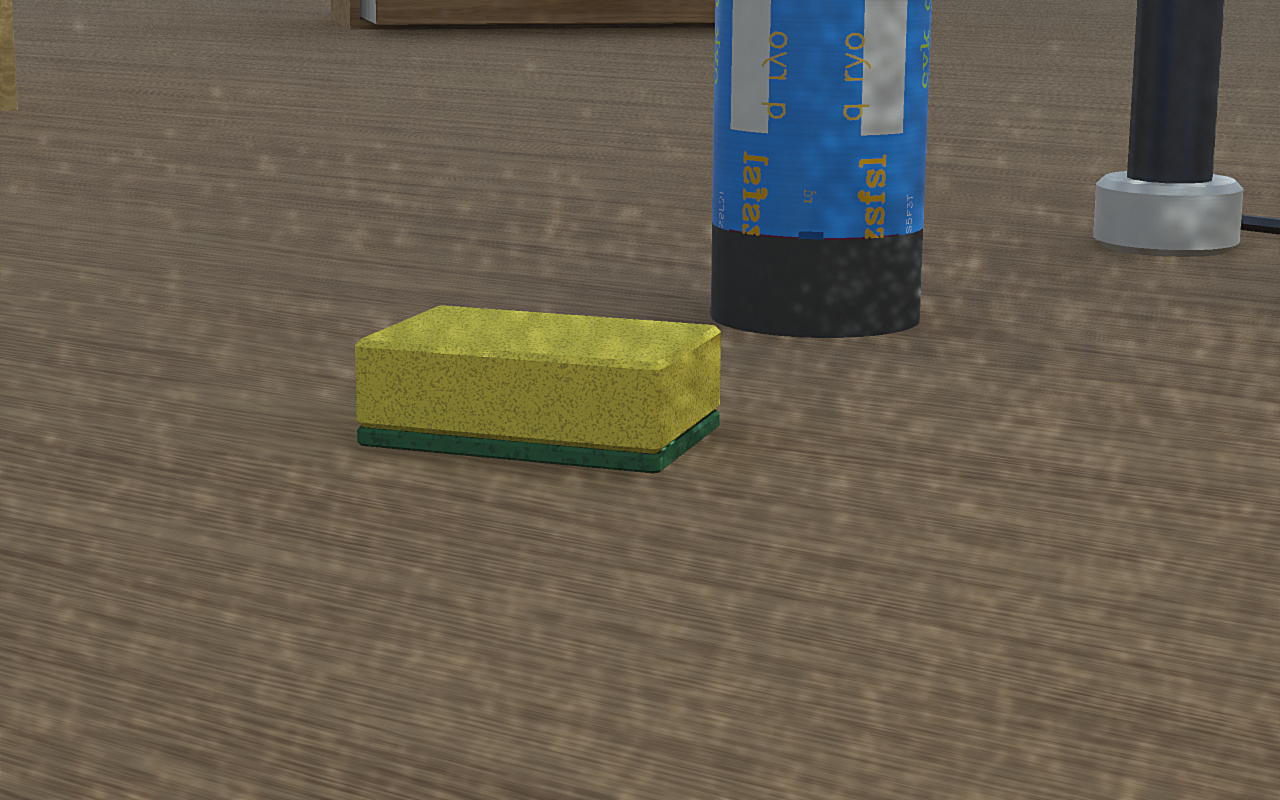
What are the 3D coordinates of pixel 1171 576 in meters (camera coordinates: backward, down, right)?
(-0.578, 0.046, 0.140)

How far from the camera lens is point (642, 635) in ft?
1.734

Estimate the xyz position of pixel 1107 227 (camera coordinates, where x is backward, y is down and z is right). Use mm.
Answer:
(-1105, -87, 235)

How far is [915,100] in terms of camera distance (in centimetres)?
88.1

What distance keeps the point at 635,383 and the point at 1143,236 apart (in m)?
0.495

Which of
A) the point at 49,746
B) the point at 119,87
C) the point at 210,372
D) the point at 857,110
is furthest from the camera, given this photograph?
the point at 119,87

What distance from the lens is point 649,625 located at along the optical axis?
53.6cm

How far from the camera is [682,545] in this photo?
1.974 ft

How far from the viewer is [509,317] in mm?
737

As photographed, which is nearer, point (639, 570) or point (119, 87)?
point (639, 570)

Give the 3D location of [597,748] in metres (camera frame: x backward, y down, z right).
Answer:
(-0.459, 0.073, -0.009)

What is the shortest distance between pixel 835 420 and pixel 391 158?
77.0 cm

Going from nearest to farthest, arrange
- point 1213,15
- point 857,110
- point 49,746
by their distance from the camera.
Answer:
point 49,746, point 857,110, point 1213,15

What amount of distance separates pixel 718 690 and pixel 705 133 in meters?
1.166

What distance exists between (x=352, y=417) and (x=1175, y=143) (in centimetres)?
51.8

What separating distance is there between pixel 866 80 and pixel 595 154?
0.643 metres

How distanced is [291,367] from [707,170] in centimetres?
63.1

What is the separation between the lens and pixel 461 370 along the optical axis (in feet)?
2.257

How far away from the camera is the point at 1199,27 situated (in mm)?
1077

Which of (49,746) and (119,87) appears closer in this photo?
(49,746)

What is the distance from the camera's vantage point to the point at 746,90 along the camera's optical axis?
0.875 meters

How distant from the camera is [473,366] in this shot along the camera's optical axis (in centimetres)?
68.6

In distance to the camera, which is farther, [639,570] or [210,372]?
[210,372]
